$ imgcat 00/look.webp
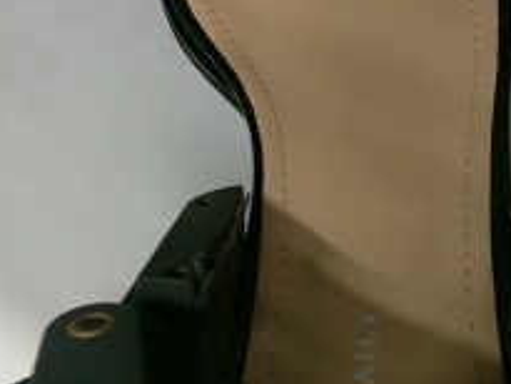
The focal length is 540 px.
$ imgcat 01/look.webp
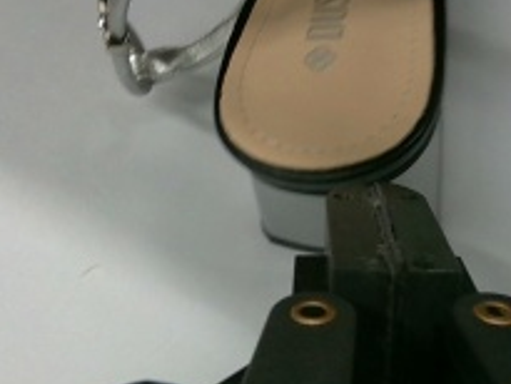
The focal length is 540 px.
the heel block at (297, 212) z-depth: 0.132 m
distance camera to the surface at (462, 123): 0.165 m
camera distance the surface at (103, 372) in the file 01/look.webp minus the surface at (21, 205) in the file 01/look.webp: -0.034 m
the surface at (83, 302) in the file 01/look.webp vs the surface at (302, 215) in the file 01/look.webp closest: The surface at (302, 215) in the file 01/look.webp
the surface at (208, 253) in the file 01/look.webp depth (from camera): 0.163 m
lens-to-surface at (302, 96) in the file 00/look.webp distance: 0.107 m
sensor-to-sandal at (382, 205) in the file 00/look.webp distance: 0.096 m
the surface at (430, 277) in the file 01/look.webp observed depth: 0.073 m
